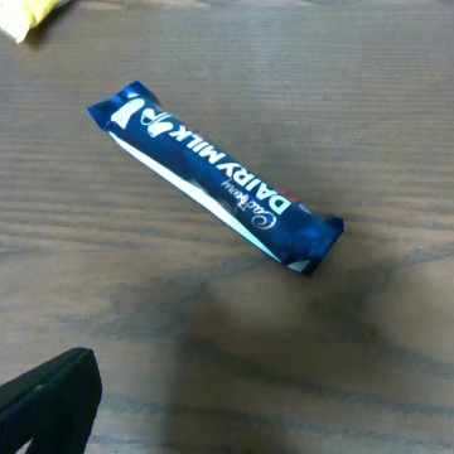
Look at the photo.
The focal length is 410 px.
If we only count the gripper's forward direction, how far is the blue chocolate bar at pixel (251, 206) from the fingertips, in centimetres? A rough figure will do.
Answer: Approx. 11 cm.
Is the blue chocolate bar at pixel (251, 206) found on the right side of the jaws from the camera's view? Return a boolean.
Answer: False
